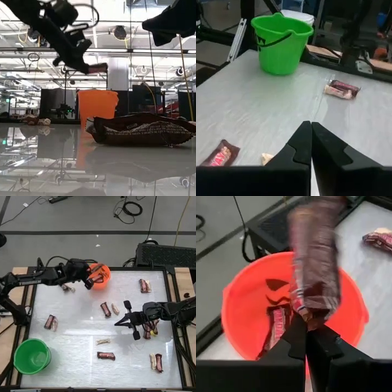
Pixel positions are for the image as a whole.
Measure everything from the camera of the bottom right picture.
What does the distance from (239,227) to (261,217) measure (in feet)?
0.857

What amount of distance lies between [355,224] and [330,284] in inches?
16.72

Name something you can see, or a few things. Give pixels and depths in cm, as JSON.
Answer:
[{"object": "dark brown-red candy bar", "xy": [313, 261], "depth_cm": 9.1}]

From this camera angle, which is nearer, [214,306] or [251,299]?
[251,299]

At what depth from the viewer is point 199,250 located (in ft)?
5.091

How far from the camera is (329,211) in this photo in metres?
0.101

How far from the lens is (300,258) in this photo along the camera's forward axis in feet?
0.306

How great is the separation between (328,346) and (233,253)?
1.615m

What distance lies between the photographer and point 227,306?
0.183 meters

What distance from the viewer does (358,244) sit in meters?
0.422

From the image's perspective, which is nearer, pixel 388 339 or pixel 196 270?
pixel 388 339

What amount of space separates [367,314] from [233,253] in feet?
5.004

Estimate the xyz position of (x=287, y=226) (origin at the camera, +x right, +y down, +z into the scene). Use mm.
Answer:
(-31, -320, 841)

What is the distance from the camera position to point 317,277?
89mm

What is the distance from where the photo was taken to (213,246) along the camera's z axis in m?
1.583

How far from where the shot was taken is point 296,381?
0.035 metres

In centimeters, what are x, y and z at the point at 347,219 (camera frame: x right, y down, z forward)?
(13.8, -19.3, 46.2)
